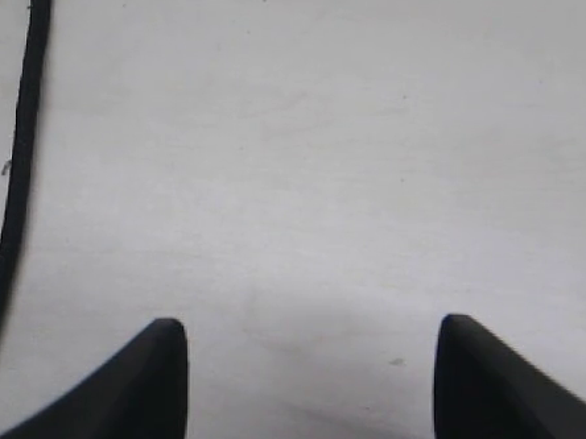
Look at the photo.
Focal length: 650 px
1. Need to know the nearer one: the spot at (x=557, y=297) or the spot at (x=65, y=410).
Comparing how far the spot at (x=557, y=297) and the spot at (x=65, y=410) are from the camera, the nearer is the spot at (x=65, y=410).
2. How far back from the lens is the spot at (x=335, y=286)?
The estimated depth of the spot at (x=335, y=286) from the camera is 21.5 cm.
3. How far away does the spot at (x=543, y=339) sit from the point where this was shot?
The estimated depth of the spot at (x=543, y=339) from the camera is 21.0 cm.
4. What's the as-the-crow-flies distance from the spot at (x=494, y=235) to the spot at (x=65, y=410)?
The actual distance between the spot at (x=494, y=235) and the spot at (x=65, y=410) is close to 16.6 cm.
5. Depth to the spot at (x=494, y=235), please.
From the lens, the spot at (x=494, y=235) is about 21.6 cm away.
6. How far away from the viewer does the spot at (x=103, y=9) sit?
In this image, the depth of the spot at (x=103, y=9) is roughly 23.7 cm.
